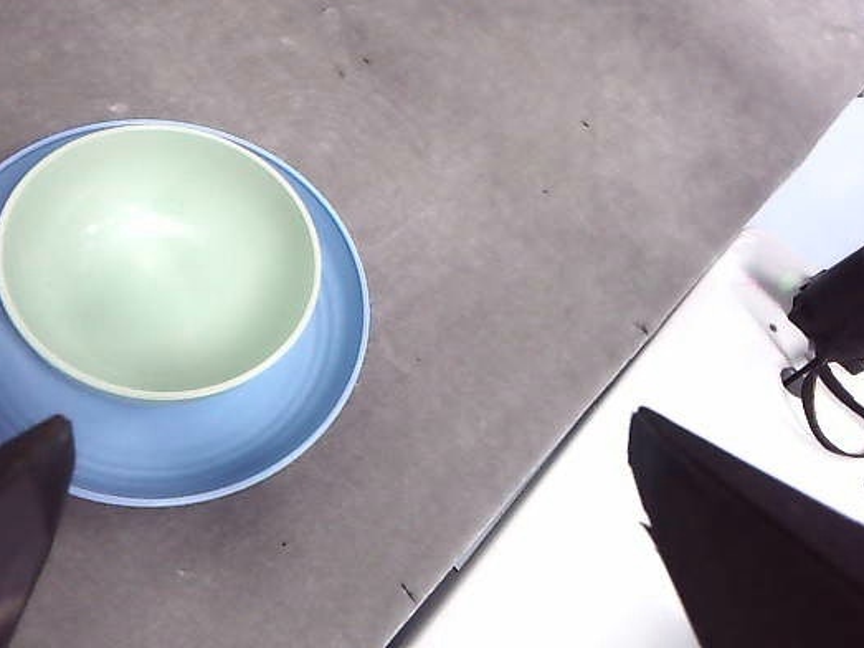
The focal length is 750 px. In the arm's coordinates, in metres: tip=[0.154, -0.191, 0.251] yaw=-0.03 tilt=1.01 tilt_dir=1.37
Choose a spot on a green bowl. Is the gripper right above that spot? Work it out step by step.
Green bowl: pixel (156, 260)
Going straight down, the gripper lands: below the picture
Gap right in the picture ≈ -0.049 m
Gap up in the picture ≈ 0.173 m
Picture right, in the arm's axes = (cos(yaw), sin(yaw)) = (cos(-0.03), sin(-0.03)) = (1.000, -0.030)
Picture up, in the arm's axes = (-sin(yaw), cos(yaw)) = (0.030, 1.000)
Move = gap right × picture right + gap up × picture up = -0.049 × (1.000, -0.030) + 0.173 × (0.030, 1.000) = (-0.044, 0.174) m
Goal = tip + move = (0.154, -0.191) + (-0.044, 0.174) = (0.110, -0.017) m
Length of the move = √((-0.044)² + 0.174²) = 0.179 m
Lined up (within 0.02 m)? 0.179 ≥ 0.02, so no
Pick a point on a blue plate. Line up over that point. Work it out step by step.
Blue plate: pixel (327, 352)
Going straight down, the gripper lands: below the picture
Gap right in the picture ≈ 0.041 m
Gap up in the picture ≈ 0.131 m
Picture right, in the arm's axes = (cos(yaw), sin(yaw)) = (cos(-0.03), sin(-0.03)) = (1.000, -0.030)
Picture up, in the arm's axes = (-sin(yaw), cos(yaw)) = (0.030, 1.000)
Move = gap right × picture right + gap up × picture up = 0.041 × (1.000, -0.030) + 0.131 × (0.030, 1.000) = (0.045, 0.130) m
Goal = tip + move = (0.154, -0.191) + (0.045, 0.130) = (0.199, -0.061) m
Length of the move = √(0.045² + 0.130²) = 0.138 m
Lined up to begin with (within 0.02 m)? 0.138 ≥ 0.02, so no
